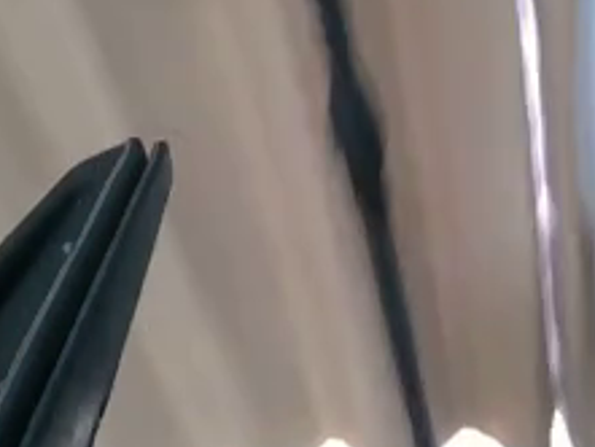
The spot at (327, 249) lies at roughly 91.8 cm from the camera.
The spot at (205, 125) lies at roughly 81.3 cm from the camera.
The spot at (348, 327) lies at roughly 100.4 cm from the camera.
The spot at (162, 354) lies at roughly 105.8 cm from the camera.
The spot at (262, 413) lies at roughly 113.2 cm from the camera.
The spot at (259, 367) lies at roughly 106.9 cm from the camera.
